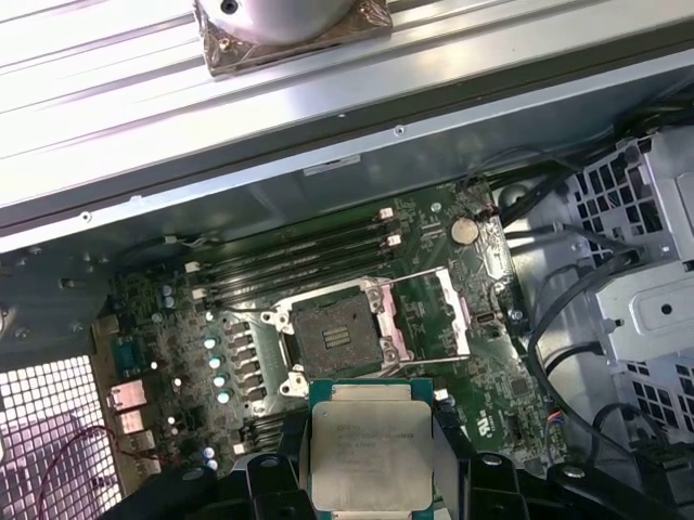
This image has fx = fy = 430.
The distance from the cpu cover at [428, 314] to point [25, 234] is 249 mm.
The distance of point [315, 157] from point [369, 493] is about 131 mm.
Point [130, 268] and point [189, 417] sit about 120 mm from each other.
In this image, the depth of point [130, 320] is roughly 321 mm.
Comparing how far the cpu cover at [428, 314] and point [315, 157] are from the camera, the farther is the cpu cover at [428, 314].
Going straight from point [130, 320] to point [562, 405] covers 323 mm.
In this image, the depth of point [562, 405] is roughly 307 mm.
